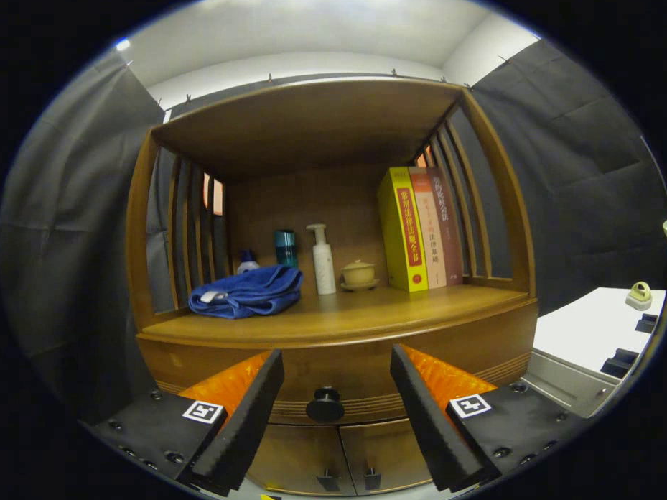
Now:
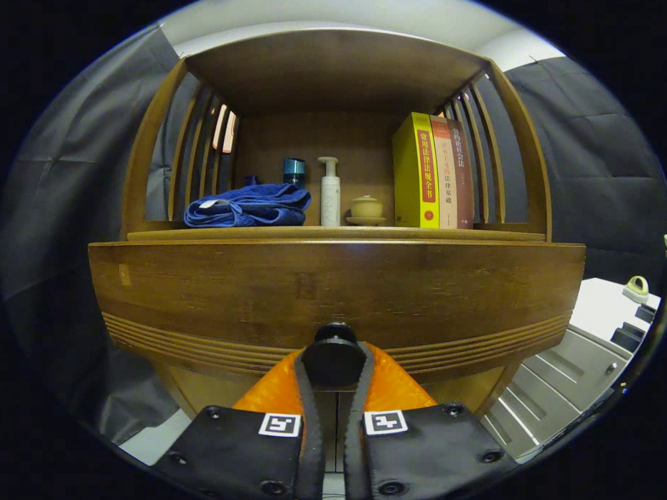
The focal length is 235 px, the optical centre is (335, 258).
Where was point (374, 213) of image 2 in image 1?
[366, 278]
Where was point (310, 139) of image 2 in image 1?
[296, 202]
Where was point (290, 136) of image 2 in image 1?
[276, 202]
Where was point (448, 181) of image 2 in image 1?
[433, 239]
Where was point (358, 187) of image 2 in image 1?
[349, 249]
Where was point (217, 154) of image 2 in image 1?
[209, 226]
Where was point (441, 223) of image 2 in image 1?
[430, 284]
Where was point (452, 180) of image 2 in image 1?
[437, 237]
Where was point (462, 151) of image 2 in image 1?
[444, 202]
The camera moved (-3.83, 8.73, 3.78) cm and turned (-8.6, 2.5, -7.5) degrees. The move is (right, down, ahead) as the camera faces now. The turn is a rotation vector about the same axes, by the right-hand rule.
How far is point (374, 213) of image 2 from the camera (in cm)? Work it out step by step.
Same point in image 1: (366, 278)
Lens distortion: too large to triangulate
Depth by eye ≈ 51.5 cm
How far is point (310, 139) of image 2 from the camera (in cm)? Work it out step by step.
Same point in image 1: (296, 202)
Lens distortion: too large to triangulate
Depth by eye ≈ 58.2 cm
